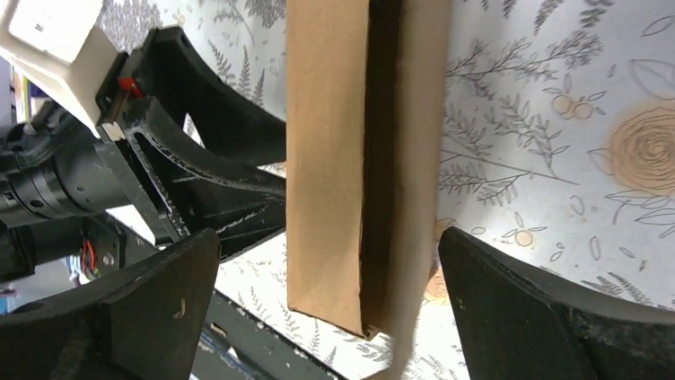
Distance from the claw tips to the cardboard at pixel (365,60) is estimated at 7 cm.
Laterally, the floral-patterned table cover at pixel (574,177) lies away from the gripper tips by 13 cm to the right.
